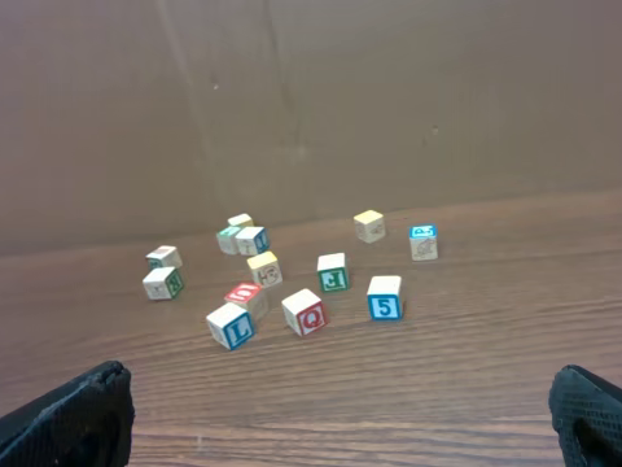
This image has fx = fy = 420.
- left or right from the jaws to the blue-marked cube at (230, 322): left
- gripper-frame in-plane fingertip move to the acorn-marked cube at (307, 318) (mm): 43 left, 170 down
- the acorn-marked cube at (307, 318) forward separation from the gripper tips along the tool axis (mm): 258
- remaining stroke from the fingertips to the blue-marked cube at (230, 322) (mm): 254
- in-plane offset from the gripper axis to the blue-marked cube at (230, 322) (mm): 117 left, 173 down
